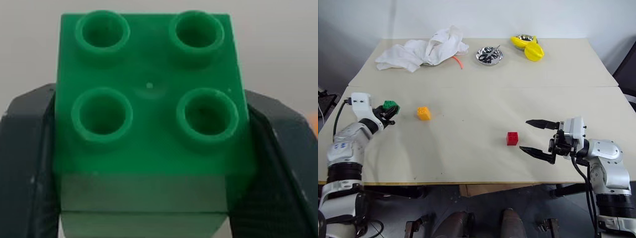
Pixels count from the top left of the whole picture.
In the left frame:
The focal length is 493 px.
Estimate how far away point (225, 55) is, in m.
0.087
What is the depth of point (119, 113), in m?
0.079
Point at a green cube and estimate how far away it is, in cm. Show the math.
Pixel: (149, 113)
Edges: (56, 124), (248, 124)
Span in the image = 248 − 56 = 192 px
Real span ≈ 3.1 cm
Distance from the camera = focal length × real span ÷ span in the image = 493 × 3.1 ÷ 192 = 8.0 cm
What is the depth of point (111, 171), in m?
0.076
